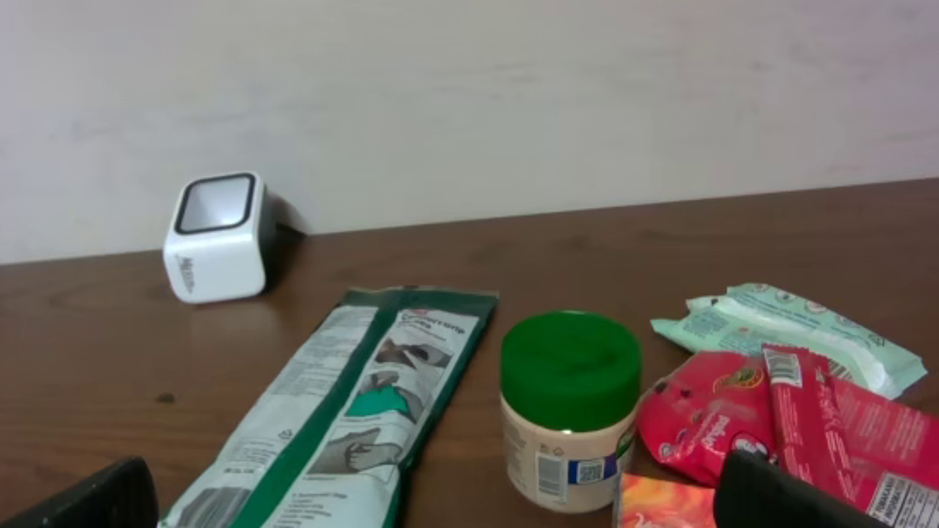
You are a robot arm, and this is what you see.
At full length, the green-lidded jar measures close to 9.9 centimeters.
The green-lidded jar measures 5.9 centimeters across.
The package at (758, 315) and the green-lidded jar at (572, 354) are 17.9 centimeters apart.
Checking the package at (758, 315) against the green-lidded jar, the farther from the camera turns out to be the package.
